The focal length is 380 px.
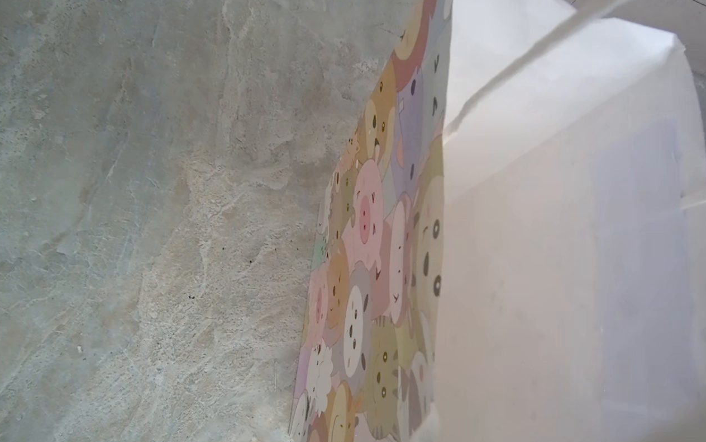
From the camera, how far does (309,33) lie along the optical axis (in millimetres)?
427

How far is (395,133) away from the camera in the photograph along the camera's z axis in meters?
0.178

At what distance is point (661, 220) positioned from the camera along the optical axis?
0.157 meters

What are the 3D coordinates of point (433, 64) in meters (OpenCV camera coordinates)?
(0.029, -0.052, 0.138)

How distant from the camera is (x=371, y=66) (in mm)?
442

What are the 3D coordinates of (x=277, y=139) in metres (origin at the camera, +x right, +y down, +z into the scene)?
(-0.076, -0.075, 0.385)

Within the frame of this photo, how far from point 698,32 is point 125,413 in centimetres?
87.6

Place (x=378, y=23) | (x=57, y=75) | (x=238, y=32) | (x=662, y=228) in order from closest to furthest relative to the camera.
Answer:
(x=662, y=228), (x=57, y=75), (x=238, y=32), (x=378, y=23)

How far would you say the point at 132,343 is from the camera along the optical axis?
304mm

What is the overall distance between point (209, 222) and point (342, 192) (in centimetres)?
14.1

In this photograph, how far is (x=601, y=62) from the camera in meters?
0.169

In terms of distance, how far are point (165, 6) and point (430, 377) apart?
41.8 centimetres

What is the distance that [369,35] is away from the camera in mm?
452

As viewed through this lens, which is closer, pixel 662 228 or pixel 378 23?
pixel 662 228

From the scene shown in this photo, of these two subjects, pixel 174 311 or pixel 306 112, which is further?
pixel 306 112

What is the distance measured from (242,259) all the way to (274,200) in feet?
0.202

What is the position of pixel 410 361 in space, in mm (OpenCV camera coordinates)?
(20, 45, 125)

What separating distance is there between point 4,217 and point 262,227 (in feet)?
0.645

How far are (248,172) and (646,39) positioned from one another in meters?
0.306

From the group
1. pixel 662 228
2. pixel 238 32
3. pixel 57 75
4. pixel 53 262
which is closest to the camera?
pixel 662 228

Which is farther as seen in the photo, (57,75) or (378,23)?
(378,23)

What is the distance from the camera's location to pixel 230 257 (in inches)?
13.52

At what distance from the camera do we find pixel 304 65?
416 mm
